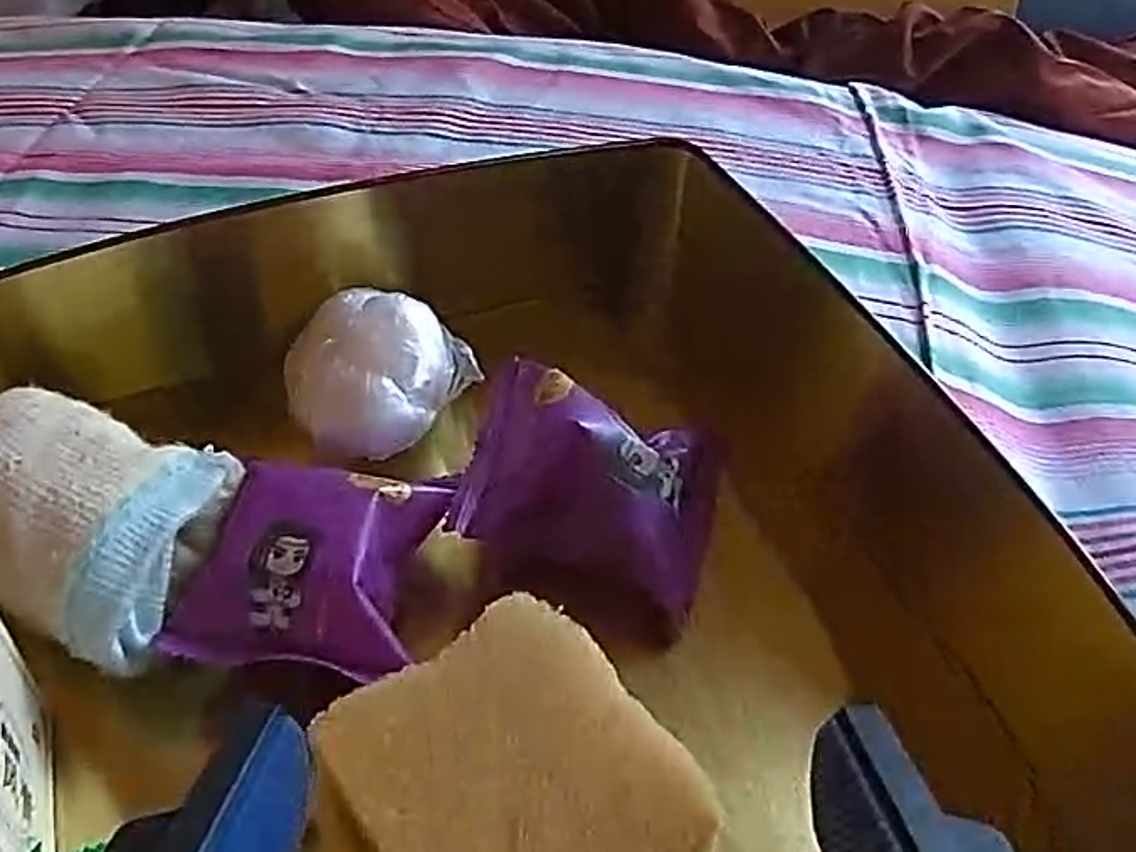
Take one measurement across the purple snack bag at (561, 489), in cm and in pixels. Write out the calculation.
True size ≈ 5.7 cm
Edge pixels: (472, 462), (709, 535)
Apparent size = √((709 - 472)² + (535 - 462)²) = 248 px
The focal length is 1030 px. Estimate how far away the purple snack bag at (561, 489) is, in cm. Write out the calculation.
Depth = focal length · true size / apparent size = 1030 · 5.7 / 248 = 23.7 cm
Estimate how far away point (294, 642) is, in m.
0.201
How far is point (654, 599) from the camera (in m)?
0.239
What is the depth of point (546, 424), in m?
0.231
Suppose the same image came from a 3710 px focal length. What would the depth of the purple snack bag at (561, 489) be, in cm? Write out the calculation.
Depth = focal length · true size / apparent size = 3710 · 5.7 / 248 = 85.3 cm
